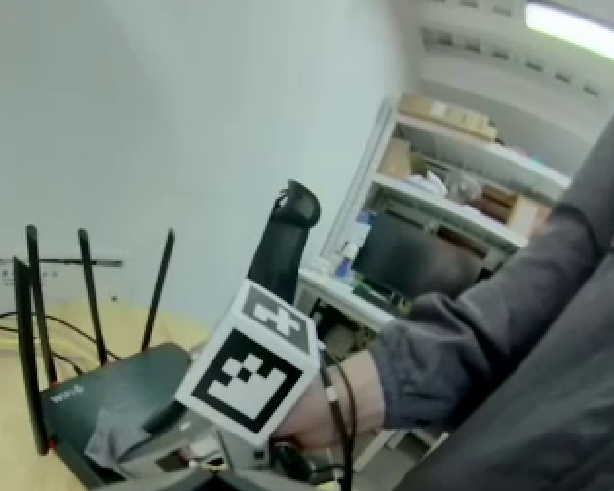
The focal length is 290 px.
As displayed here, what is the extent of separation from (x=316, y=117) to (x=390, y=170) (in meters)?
0.940

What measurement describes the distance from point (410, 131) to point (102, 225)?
1983 millimetres

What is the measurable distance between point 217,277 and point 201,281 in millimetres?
66

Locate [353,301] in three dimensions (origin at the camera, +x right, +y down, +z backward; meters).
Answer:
(0.234, 0.264, -1.484)

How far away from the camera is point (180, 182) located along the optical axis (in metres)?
0.652

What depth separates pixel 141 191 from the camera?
0.568 m

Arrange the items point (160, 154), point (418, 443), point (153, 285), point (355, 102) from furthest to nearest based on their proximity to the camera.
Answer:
point (418, 443), point (355, 102), point (153, 285), point (160, 154)

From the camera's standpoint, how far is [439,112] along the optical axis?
1.809m

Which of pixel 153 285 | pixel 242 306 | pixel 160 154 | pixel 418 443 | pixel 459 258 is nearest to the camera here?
pixel 242 306

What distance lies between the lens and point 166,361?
35.9 cm

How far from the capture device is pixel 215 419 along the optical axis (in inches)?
5.80

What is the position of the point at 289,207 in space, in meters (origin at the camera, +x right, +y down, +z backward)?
(-0.066, -0.150, -1.213)

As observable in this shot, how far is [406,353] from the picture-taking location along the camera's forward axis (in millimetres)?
201

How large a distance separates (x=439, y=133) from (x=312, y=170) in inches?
38.44

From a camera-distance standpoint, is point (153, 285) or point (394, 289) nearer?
point (153, 285)

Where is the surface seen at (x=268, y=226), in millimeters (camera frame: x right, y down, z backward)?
(-147, -74, -1168)

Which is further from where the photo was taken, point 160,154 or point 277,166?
point 277,166

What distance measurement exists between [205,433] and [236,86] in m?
0.767

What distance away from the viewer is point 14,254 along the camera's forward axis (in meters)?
0.354

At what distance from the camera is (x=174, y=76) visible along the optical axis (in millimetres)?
560

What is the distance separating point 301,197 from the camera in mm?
1263

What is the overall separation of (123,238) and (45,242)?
0.169 m
